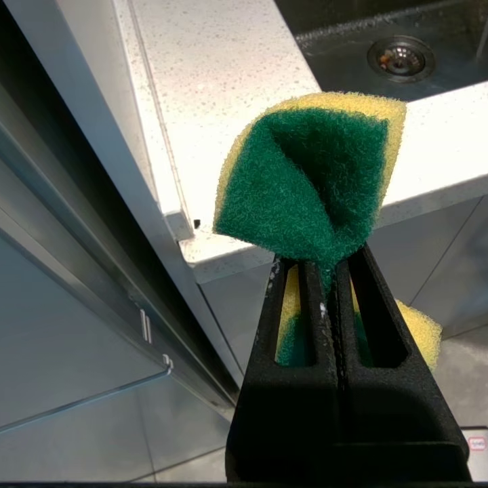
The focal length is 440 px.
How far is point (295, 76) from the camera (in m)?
0.426
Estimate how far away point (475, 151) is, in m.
0.384
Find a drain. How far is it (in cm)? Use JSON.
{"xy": [400, 55], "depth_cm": 78.2}
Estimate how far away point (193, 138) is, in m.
0.394
